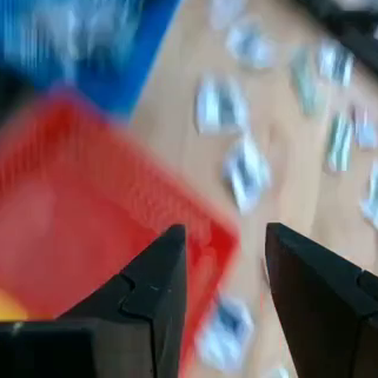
From the hand's current position, the red tray near 57,225 is to the left.
